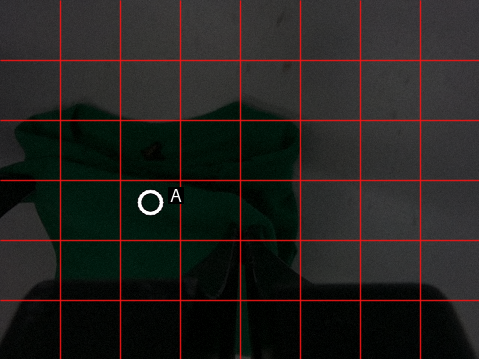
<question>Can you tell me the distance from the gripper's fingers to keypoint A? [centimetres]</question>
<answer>It measures 6.7cm.</answer>
